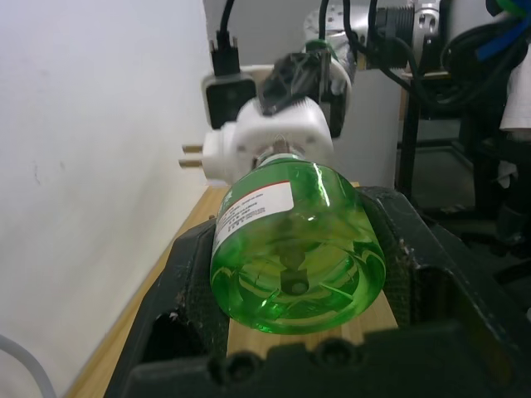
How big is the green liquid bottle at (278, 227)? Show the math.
Physical size ~ 4.7 cm
Endpoints: (254, 170), (322, 329)
Apparent size = sqrt((322 - 254)**2 + (329 - 170)**2) = 173 px
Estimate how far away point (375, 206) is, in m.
0.082
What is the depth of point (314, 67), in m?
0.187
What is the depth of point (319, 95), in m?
0.199
